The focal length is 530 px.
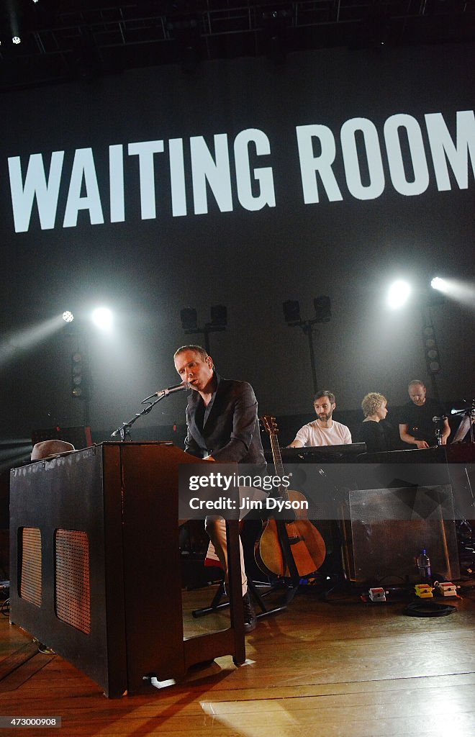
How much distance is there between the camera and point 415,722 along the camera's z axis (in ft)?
4.64

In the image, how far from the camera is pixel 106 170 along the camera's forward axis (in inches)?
269

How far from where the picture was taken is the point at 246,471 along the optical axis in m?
2.70

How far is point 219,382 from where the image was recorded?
2838mm

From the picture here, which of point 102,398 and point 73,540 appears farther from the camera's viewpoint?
point 102,398

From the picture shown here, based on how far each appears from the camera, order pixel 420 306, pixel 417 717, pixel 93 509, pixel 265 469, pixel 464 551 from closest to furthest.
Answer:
pixel 417 717
pixel 93 509
pixel 265 469
pixel 464 551
pixel 420 306

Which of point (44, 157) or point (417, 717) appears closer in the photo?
point (417, 717)

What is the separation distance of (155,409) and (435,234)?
4290 millimetres

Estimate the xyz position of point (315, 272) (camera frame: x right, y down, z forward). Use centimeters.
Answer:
(103, -127, 696)

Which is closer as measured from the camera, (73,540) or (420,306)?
(73,540)

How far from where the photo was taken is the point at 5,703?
1.74 metres

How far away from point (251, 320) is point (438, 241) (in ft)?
8.67

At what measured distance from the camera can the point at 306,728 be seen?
4.65 ft

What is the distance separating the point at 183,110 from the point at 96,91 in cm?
124

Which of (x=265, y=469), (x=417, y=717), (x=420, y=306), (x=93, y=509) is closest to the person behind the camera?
(x=417, y=717)

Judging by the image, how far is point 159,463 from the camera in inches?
72.0

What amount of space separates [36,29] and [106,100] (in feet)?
4.36

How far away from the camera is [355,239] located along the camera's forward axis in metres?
6.96

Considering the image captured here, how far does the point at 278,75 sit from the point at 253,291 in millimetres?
2939

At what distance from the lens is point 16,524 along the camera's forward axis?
2.69 meters

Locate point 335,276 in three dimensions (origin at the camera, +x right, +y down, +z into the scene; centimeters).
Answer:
(129, -121, 696)

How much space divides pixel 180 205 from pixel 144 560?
5.65 meters

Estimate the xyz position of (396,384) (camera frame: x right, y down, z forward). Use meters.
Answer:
(2.02, 0.21, 6.72)
